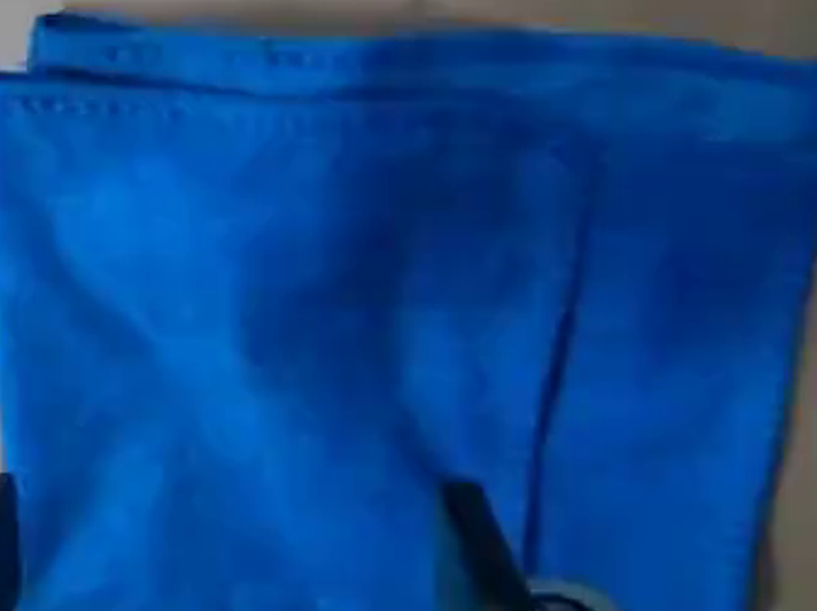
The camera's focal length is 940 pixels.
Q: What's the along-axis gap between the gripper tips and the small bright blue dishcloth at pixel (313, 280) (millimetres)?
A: about 33 mm
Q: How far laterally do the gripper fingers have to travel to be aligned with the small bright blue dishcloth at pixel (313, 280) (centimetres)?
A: 1.5 cm right
